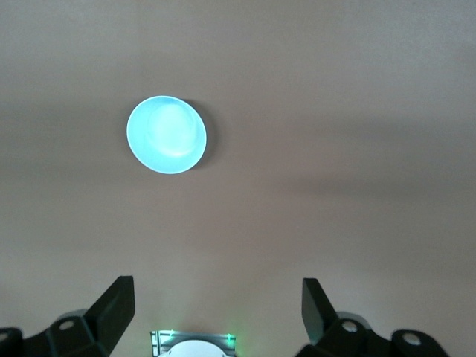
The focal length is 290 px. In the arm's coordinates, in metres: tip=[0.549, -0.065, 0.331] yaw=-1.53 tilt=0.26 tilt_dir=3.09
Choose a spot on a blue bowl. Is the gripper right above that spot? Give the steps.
Blue bowl: at (166, 129)
Going straight down, the gripper lands at: (235, 140)
Gap right in the image ≈ -0.113 m
Gap up in the image ≈ 0.020 m
Image right, in the arm's axes = (cos(yaw), sin(yaw)) = (cos(-1.53), sin(-1.53)) = (0.041, -0.999)
Image up, in the arm's axes = (-sin(yaw), cos(yaw)) = (0.999, 0.041)
Move = gap right · image right + gap up · image up = -0.113 · (0.041, -0.999) + 0.020 · (0.999, 0.041) = (0.015, 0.114) m
New position = tip + move = (0.549, -0.065) + (0.015, 0.114) = (0.564, 0.049) m
Length of the move = √(0.015² + 0.114²) = 0.115 m
Lined up (within 0.02 m)? 0.115 ≥ 0.02, so no
